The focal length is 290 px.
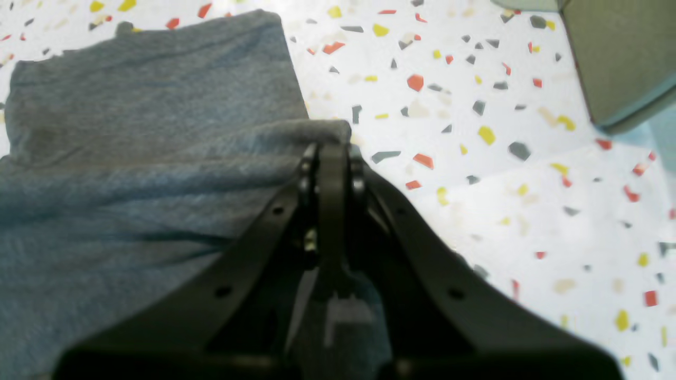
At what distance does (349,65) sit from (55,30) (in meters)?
0.217

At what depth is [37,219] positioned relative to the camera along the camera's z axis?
145 mm

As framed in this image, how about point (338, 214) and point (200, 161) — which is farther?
point (200, 161)

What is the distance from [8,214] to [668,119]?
1.349 ft

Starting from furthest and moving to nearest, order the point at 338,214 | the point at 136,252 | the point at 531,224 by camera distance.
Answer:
1. the point at 531,224
2. the point at 136,252
3. the point at 338,214

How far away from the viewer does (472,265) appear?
0.170m

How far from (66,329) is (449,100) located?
252mm

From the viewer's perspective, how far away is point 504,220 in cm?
17.8

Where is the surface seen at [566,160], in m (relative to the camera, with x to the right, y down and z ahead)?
(0.152, -0.020, 0.191)

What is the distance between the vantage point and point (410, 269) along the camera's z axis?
6.6 cm

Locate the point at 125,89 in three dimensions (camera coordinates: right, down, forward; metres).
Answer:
(-0.127, -0.060, 0.172)

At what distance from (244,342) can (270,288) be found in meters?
0.013

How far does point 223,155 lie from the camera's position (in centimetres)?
15.8

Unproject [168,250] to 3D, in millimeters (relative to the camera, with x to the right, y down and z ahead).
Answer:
(-87, 31, 147)

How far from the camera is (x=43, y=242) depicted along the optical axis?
0.472ft

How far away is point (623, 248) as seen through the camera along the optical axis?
174 millimetres

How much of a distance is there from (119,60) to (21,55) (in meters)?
0.096

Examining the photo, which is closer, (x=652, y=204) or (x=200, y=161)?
(x=200, y=161)

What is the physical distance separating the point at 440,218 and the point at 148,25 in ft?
0.815

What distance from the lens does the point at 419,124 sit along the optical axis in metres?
0.196

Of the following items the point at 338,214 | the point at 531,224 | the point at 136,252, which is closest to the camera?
the point at 338,214

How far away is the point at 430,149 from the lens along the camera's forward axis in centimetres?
19.1
